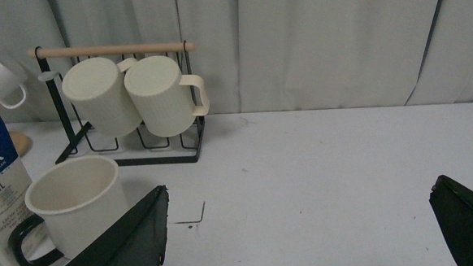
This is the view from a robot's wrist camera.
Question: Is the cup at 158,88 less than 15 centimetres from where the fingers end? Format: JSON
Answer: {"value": false}

